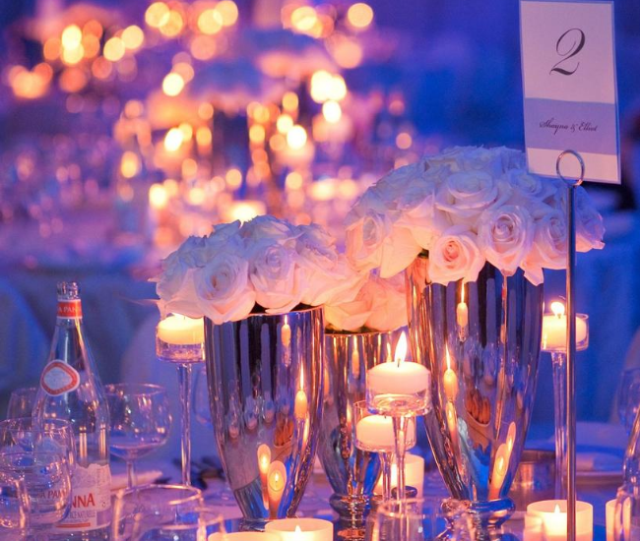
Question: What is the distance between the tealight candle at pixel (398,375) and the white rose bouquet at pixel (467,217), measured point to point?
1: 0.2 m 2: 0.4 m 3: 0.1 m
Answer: 1: 0.2 m

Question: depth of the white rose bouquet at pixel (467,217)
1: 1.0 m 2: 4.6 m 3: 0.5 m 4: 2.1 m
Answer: 4: 2.1 m

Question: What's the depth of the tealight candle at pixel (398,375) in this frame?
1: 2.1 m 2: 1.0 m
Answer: 1: 2.1 m

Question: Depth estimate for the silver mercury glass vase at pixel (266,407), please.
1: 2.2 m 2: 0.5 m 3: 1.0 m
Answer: 1: 2.2 m

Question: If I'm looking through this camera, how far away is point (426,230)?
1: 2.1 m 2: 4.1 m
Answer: 1: 2.1 m

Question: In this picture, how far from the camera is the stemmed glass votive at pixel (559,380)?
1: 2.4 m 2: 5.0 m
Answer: 1: 2.4 m

